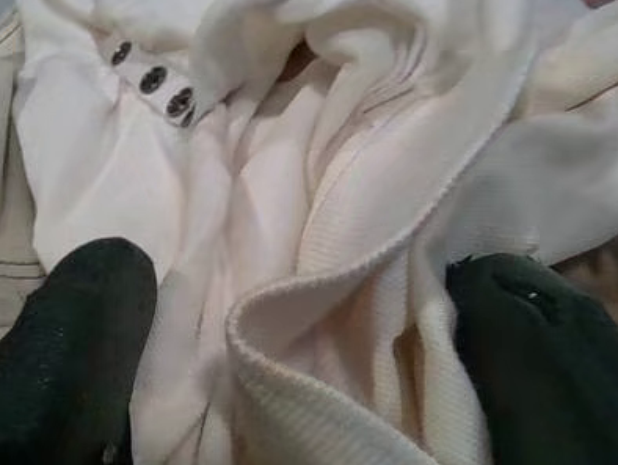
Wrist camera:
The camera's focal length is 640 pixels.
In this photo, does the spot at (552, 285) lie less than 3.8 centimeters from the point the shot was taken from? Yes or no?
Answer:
no
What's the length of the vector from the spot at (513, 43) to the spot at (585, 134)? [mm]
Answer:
23 millimeters
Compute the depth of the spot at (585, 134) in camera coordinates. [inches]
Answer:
4 inches
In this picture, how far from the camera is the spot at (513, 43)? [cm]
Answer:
12 centimeters
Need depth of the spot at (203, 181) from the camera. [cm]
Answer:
13 centimeters
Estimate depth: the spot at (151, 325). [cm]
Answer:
10 centimeters
